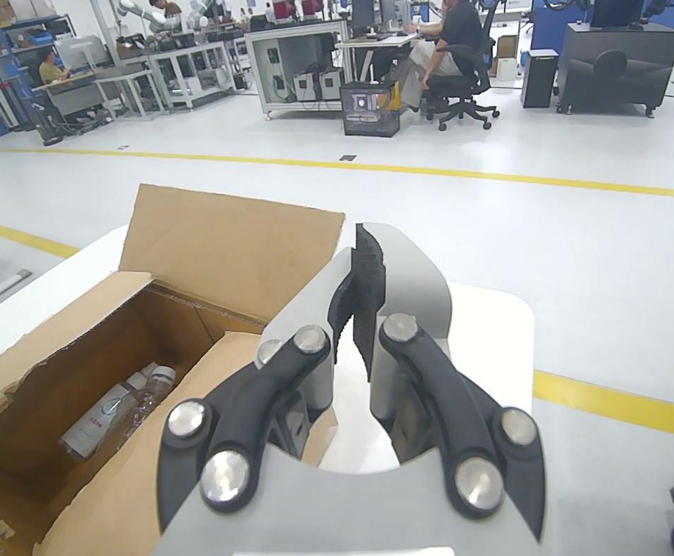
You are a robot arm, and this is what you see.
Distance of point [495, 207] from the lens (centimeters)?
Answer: ~180.2 cm
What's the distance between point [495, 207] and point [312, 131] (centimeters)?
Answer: ~211.3 cm
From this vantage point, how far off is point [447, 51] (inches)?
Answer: ~97.3 in
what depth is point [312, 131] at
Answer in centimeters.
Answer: ~323.9 cm
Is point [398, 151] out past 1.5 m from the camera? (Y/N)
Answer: Y
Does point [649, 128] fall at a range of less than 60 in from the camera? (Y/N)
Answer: N
